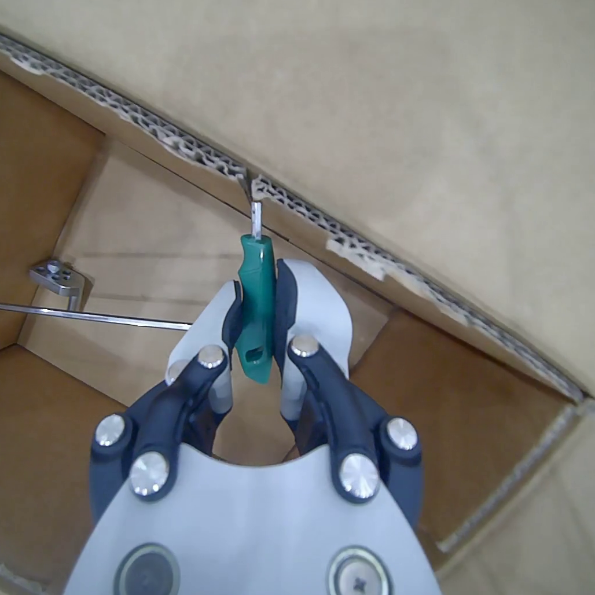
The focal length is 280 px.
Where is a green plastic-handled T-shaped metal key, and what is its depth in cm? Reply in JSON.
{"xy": [257, 302], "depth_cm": 11.9}
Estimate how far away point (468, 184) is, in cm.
7.0
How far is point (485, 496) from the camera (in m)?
0.109
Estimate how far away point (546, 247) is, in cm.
7.3
